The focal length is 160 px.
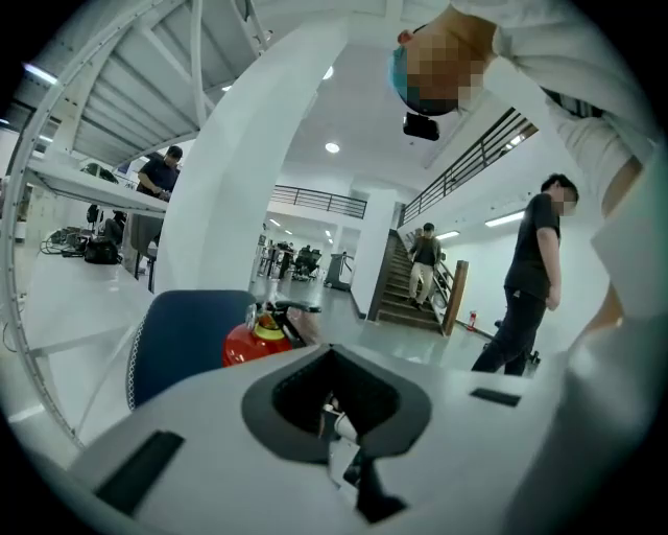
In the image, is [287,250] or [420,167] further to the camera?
[420,167]

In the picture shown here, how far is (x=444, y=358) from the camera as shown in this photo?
4.420 ft

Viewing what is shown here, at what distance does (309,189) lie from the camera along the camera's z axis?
18.851 feet

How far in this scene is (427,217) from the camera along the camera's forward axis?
346.3cm

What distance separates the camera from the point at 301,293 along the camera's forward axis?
291.1cm

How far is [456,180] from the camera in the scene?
2791 millimetres

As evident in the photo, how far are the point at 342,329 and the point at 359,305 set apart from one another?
0.814 metres

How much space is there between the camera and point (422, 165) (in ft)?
16.273

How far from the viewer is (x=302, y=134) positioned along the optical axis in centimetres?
431.9

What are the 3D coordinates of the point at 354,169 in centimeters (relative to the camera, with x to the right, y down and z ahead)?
(83.7, -382.9, 557.9)

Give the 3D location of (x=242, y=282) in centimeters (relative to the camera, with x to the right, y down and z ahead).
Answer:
(-31.9, 5.4, 51.3)

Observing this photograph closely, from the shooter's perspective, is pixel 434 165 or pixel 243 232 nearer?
pixel 243 232

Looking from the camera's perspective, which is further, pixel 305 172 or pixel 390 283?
pixel 305 172

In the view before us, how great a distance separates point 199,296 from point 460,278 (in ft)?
9.364

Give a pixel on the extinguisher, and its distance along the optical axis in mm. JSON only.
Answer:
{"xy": [251, 340], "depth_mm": 182}

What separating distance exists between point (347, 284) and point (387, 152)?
482.6cm

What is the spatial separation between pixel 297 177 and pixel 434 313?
6354 mm

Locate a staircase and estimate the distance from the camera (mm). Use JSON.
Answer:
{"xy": [399, 308], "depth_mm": 2428}

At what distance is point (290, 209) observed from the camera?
571.1 centimetres
